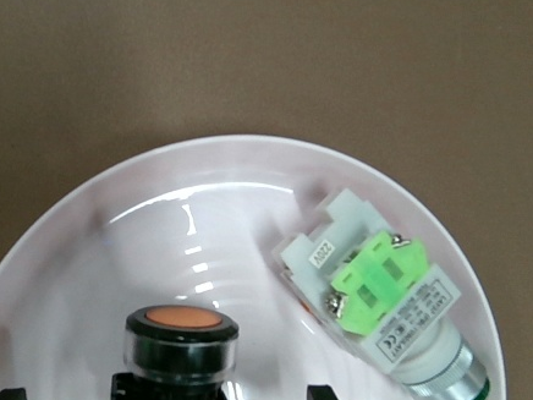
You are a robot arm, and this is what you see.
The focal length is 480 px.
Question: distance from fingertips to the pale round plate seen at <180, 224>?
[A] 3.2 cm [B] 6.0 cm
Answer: B

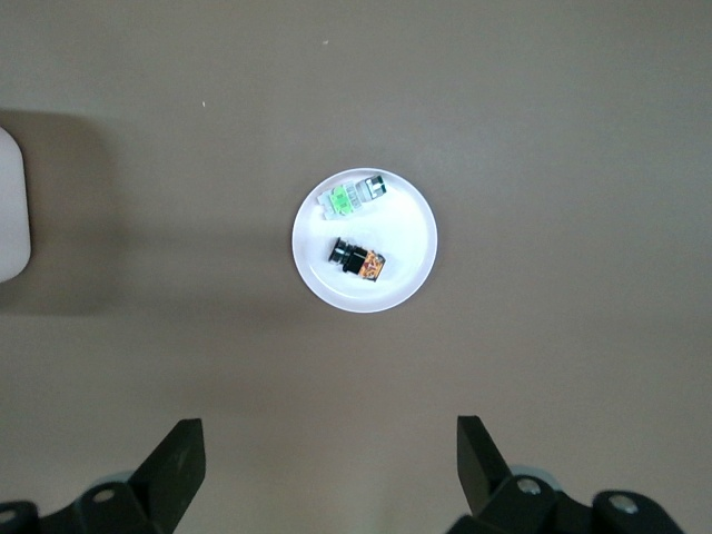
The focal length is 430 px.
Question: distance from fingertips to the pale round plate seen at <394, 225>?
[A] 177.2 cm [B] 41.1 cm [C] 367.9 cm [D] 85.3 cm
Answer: B

